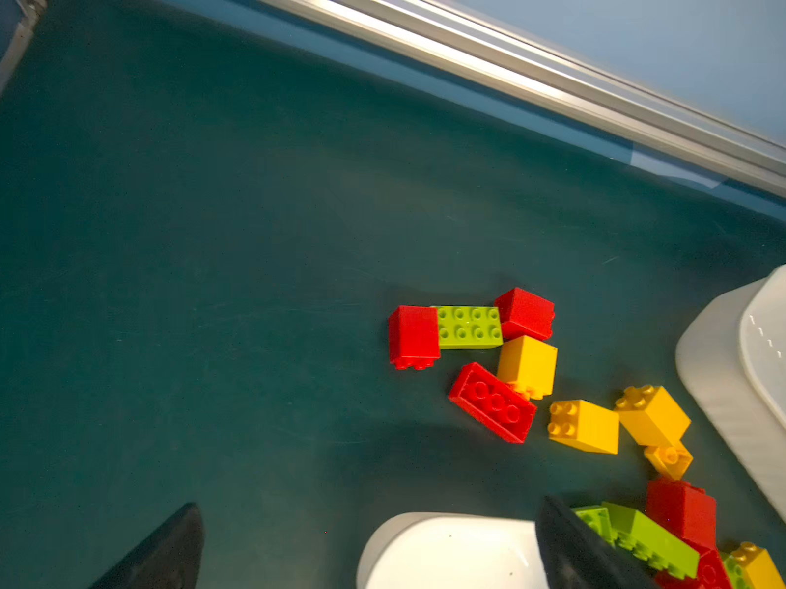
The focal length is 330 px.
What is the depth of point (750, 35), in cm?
28.1
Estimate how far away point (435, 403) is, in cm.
27.3
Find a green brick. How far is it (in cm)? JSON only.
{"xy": [653, 535], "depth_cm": 25.6}
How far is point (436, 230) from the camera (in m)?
0.312
